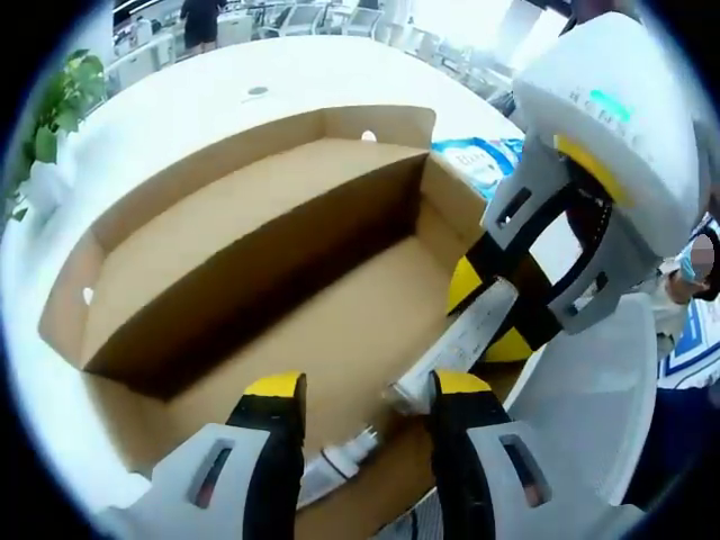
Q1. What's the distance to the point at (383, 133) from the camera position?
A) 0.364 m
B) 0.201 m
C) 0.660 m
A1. B

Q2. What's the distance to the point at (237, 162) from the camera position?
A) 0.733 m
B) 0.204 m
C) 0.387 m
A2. B

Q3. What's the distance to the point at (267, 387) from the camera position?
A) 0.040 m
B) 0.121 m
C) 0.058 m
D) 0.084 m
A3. D

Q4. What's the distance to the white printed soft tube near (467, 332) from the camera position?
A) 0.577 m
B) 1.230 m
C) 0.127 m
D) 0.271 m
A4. C

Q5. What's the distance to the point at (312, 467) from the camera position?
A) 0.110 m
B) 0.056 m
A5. A

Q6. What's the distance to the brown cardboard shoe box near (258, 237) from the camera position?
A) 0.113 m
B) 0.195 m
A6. A

